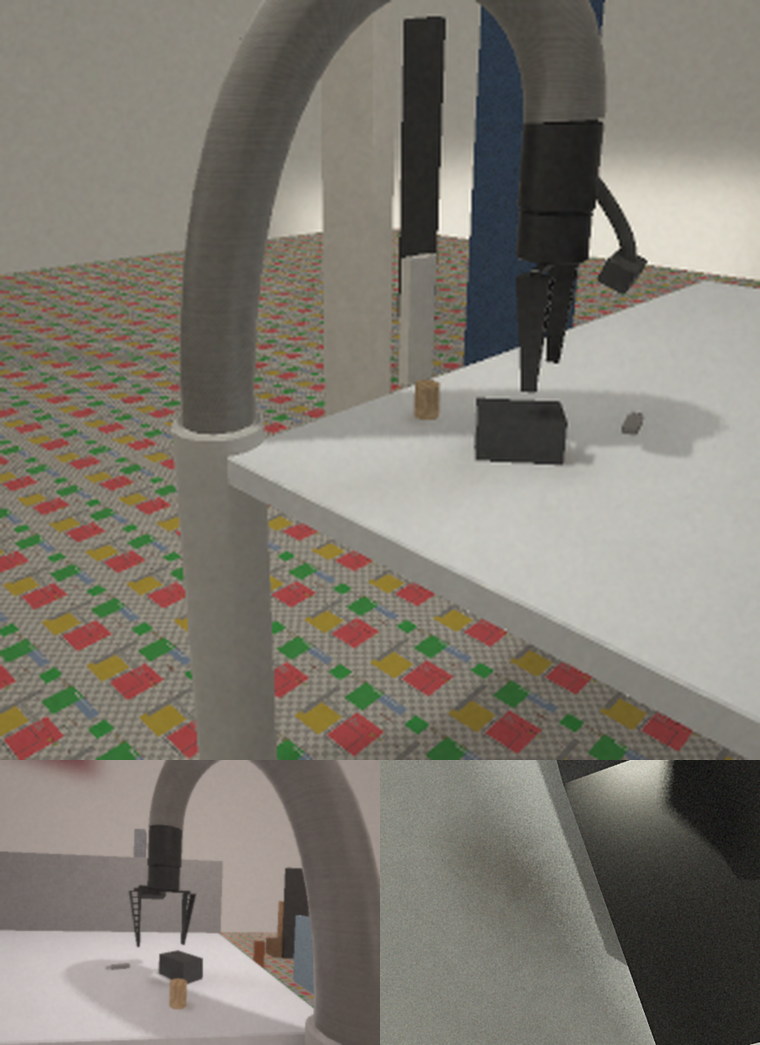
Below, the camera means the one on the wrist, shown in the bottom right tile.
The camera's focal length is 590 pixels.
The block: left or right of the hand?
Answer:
Right
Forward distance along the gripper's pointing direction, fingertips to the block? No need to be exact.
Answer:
2 cm
